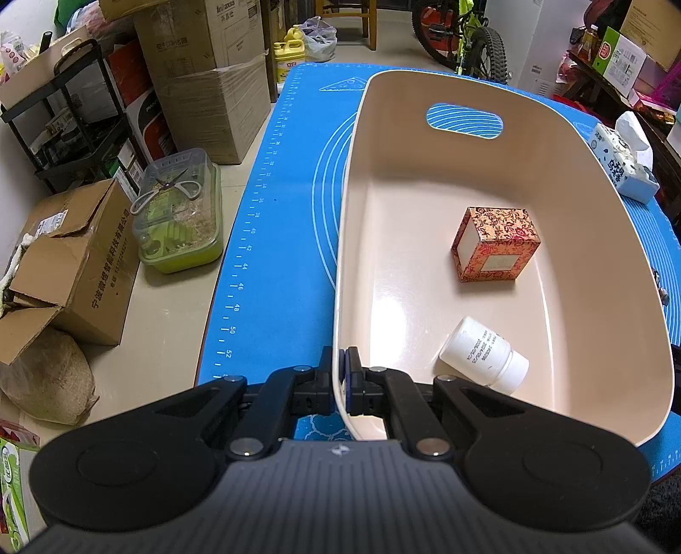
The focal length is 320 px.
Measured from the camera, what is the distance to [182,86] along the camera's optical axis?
0.707 metres

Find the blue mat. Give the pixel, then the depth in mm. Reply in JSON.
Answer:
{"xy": [280, 238], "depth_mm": 277}

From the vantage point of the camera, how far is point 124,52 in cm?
55.2

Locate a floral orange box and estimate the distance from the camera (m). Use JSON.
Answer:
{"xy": [493, 243], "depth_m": 0.211}

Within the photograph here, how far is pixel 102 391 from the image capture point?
0.589 m

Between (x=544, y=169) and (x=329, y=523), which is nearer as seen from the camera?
(x=329, y=523)

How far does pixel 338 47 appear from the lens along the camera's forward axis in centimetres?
157.2

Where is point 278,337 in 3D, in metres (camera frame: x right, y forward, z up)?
(-0.047, 0.230, -0.044)

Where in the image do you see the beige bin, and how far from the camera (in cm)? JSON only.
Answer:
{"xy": [566, 170], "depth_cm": 22.3}

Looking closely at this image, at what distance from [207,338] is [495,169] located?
1.038 ft

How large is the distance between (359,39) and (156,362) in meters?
2.083

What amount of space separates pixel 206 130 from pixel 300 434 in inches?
37.48

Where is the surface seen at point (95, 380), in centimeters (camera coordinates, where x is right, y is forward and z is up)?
(-62.7, 60.0, -26.2)

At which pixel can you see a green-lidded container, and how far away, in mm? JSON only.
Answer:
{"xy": [178, 217], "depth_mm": 684}

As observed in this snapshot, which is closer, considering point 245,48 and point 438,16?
point 245,48

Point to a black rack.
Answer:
[68,111]

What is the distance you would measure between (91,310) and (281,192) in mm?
579

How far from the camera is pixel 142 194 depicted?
0.684 metres

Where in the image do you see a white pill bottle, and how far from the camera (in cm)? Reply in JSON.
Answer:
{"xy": [483, 356], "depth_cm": 18.6}

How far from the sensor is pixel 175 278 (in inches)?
29.72

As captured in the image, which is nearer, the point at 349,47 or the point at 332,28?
the point at 332,28

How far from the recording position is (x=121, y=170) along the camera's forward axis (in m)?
0.733

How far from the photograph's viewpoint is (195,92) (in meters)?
0.729
